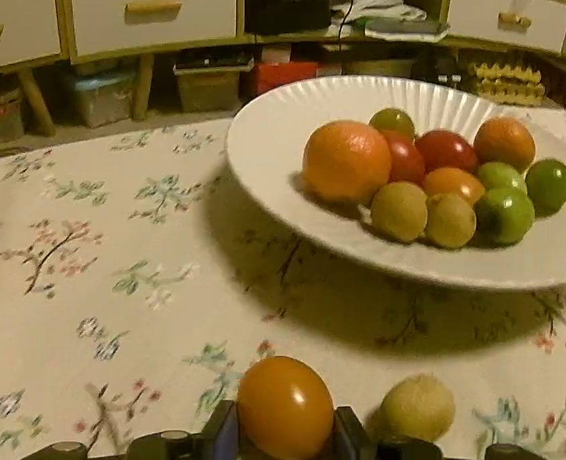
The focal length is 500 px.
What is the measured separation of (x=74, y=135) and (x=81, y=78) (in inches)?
5.28

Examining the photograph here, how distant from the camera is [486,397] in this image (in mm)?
168

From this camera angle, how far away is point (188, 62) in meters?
1.091

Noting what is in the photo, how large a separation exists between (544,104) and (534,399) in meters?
1.567

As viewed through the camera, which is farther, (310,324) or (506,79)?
(506,79)

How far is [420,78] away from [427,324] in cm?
121.3

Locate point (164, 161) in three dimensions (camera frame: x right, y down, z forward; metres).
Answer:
(-0.071, -0.043, 0.295)

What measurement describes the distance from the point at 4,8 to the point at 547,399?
3.631 ft

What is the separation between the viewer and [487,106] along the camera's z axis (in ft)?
1.020

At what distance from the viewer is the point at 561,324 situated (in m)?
0.201

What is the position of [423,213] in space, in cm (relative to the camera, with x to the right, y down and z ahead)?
(6.1, -0.8, 21.0)

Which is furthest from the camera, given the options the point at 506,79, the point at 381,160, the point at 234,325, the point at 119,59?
the point at 506,79

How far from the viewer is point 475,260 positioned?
202 millimetres

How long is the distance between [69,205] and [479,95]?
4.413ft

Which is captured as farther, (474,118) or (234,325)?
(474,118)

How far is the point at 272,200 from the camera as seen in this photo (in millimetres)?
204

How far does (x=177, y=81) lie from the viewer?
3.710 feet

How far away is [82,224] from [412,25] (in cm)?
111.0

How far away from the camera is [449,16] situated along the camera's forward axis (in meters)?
1.163

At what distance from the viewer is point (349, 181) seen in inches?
8.48

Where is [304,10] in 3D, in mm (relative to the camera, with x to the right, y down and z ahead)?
(49, -506, 1061)

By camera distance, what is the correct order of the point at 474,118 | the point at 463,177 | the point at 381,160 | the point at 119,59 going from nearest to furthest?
the point at 381,160, the point at 463,177, the point at 474,118, the point at 119,59

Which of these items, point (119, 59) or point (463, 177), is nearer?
point (463, 177)
